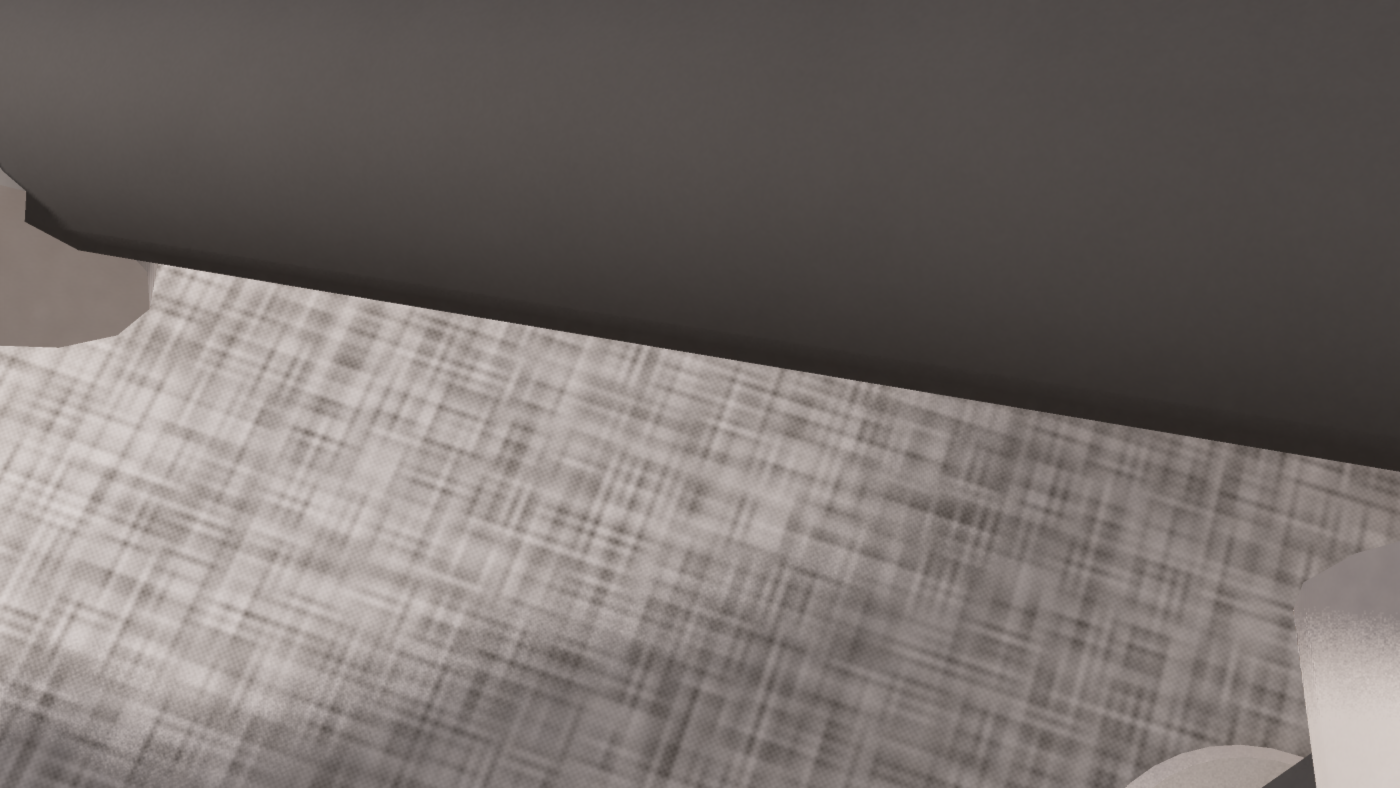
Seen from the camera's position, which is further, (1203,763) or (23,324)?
(1203,763)

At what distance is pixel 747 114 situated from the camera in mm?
194

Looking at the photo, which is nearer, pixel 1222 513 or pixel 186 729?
pixel 186 729

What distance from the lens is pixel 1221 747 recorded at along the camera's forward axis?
0.418 meters

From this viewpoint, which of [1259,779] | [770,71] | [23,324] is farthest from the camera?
[1259,779]

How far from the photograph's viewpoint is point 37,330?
1.100 ft

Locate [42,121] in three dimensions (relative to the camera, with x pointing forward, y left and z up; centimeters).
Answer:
(27.7, 10.6, 4.4)

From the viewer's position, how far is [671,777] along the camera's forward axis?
1.454 ft

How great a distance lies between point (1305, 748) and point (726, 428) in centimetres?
17.7

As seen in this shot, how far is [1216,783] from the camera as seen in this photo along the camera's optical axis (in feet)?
1.347

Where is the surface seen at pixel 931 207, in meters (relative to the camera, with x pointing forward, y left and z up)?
(0.180, -0.024, 0.020)

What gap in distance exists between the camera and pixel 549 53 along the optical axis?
214mm

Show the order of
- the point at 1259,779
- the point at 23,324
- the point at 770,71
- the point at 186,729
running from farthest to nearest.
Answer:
the point at 186,729, the point at 1259,779, the point at 23,324, the point at 770,71

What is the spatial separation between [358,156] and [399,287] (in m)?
0.022

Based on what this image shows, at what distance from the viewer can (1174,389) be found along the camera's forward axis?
0.174 metres

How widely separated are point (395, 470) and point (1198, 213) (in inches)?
13.58

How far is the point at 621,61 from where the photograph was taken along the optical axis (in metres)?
0.206

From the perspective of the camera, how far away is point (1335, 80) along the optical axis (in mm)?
157

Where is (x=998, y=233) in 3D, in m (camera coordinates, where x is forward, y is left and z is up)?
(0.176, -0.031, 0.017)

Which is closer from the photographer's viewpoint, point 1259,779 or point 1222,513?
point 1259,779

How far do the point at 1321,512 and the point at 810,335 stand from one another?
325mm
